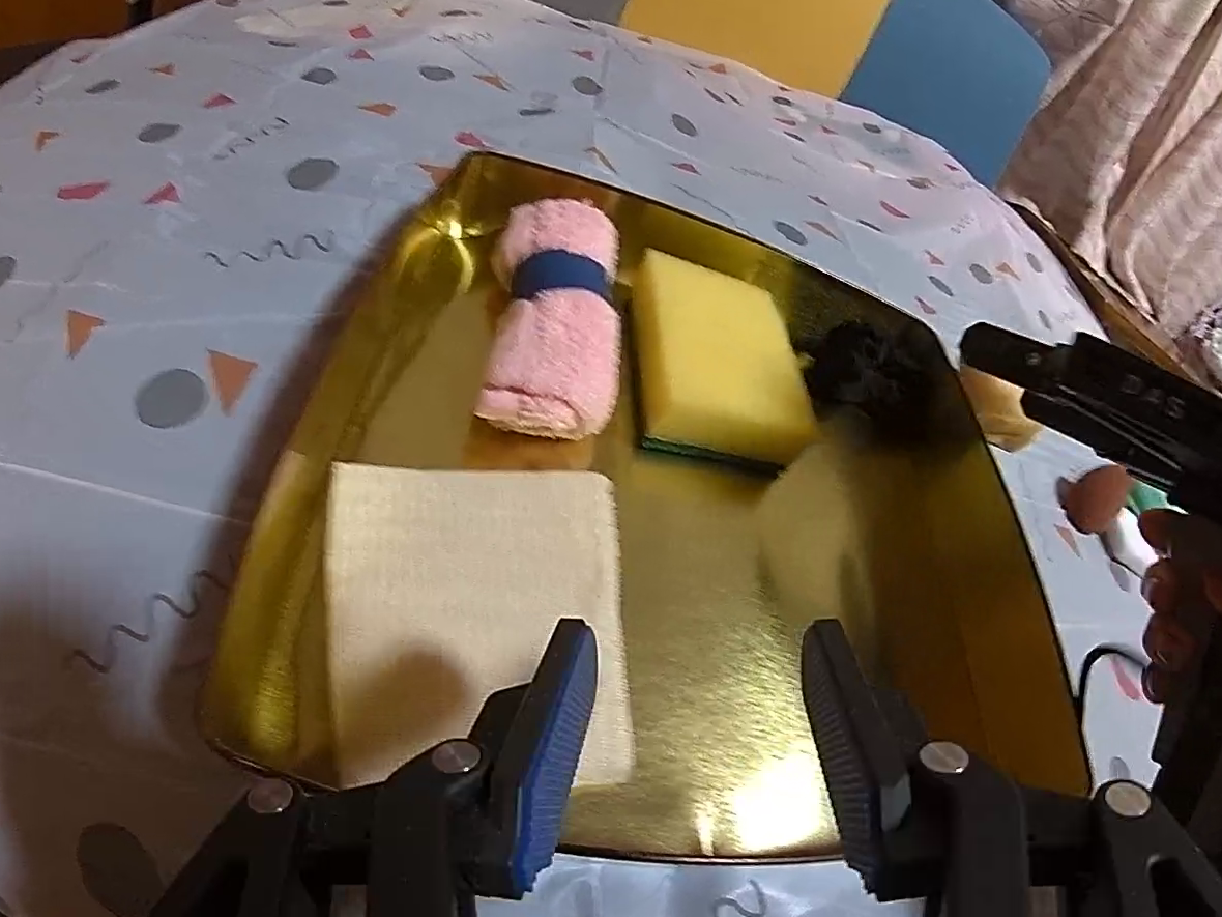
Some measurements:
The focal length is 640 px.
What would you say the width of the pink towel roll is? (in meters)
It's about 0.044 m across.

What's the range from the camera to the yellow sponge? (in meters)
0.255 m.

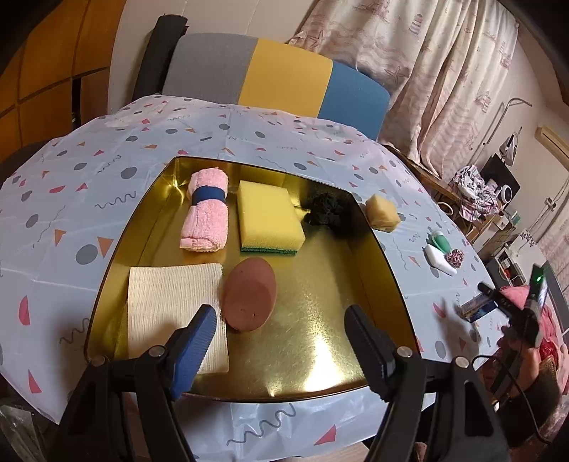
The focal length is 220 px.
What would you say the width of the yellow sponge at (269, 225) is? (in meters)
It's about 0.072 m across.

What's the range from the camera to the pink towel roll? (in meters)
0.207 m.

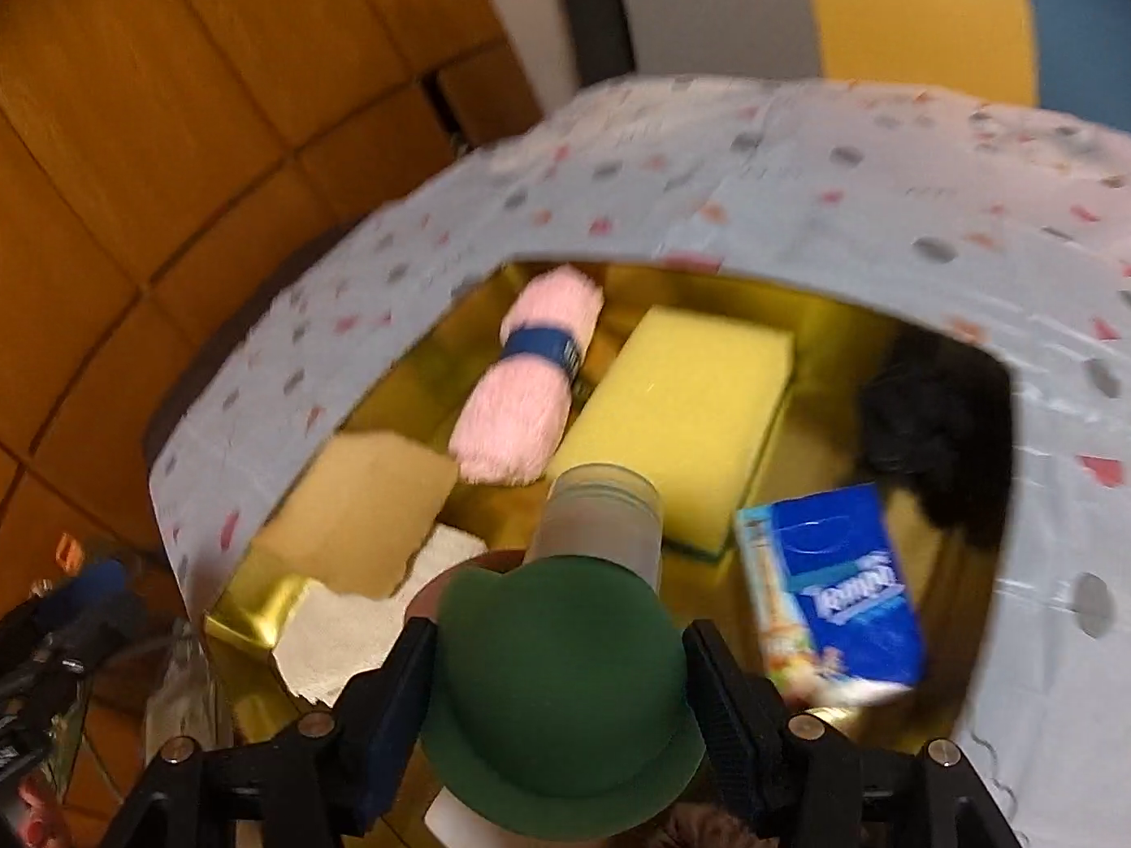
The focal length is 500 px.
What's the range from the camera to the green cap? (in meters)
0.091 m.

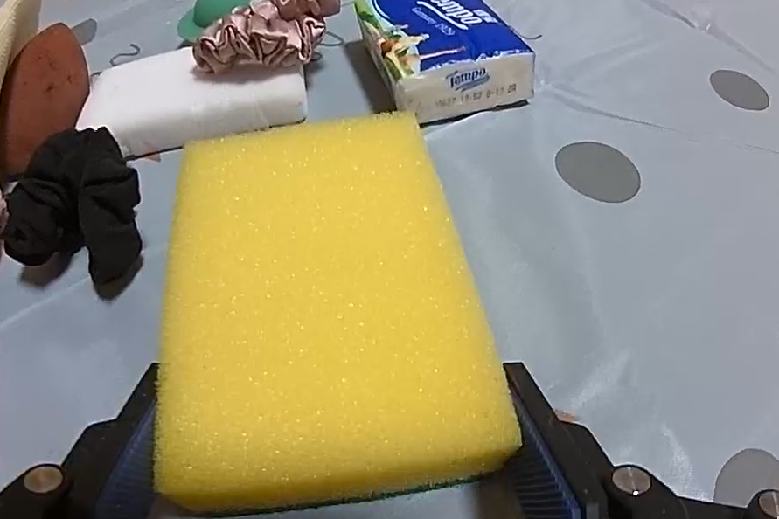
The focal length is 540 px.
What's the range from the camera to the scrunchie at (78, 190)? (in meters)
0.152 m.

